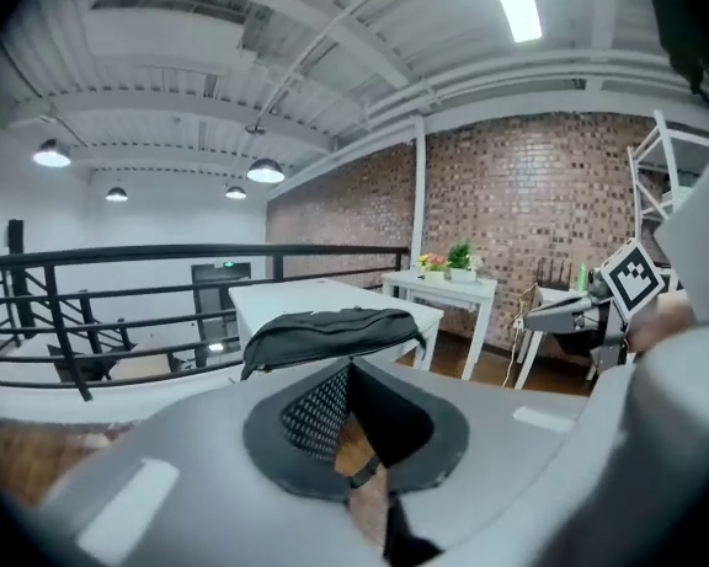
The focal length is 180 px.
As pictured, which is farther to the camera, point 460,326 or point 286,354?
point 460,326

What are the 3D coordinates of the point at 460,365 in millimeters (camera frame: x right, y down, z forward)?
(973, 769, 1523)

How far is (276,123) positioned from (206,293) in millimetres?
5132

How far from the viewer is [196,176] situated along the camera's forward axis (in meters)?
3.844

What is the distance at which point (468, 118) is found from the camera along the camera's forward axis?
139.4 cm

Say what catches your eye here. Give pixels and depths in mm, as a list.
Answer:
- bag [325, 329]: 392 mm

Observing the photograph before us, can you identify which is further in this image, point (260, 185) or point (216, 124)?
point (260, 185)

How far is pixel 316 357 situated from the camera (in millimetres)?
353

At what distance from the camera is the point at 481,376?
132.5 centimetres

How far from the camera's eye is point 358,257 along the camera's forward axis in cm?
289.9

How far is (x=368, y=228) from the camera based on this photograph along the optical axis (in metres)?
2.679

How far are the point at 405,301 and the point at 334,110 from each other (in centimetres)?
299.0

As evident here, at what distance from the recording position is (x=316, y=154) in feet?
11.683

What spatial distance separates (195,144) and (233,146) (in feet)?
2.717

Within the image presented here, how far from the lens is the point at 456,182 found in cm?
168.6

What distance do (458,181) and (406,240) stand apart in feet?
2.990

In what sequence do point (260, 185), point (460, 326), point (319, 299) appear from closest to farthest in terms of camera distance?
point (319, 299)
point (460, 326)
point (260, 185)

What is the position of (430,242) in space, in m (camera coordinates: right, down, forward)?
(0.870, -0.458, 2.018)
